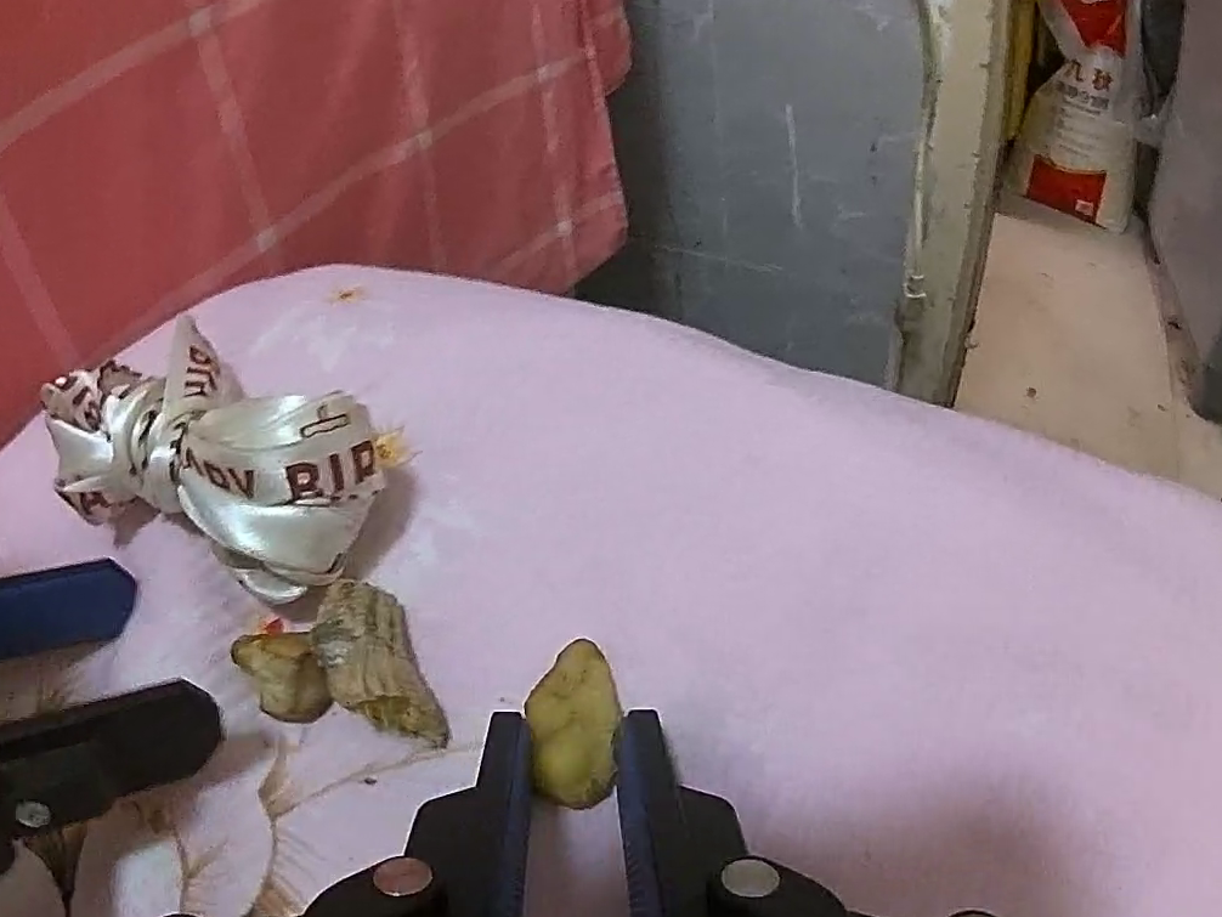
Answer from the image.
**Question:** Between the pink cloth @ column 935, row 606 and the yellowish scrap @ column 571, row 715, how far is it? (in centimeters) Roughly is fine.
**Answer:** My estimate is 7cm.

**Question:** For a 3cm opening, is the yellowish scrap @ column 571, row 715 narrow enough? (Y/N)
**Answer:** Y

**Question:** Which has the lower depth value, the red plaid cloth @ column 146, row 35 or the pink cloth @ column 935, row 606?
**Answer:** Should be the pink cloth.

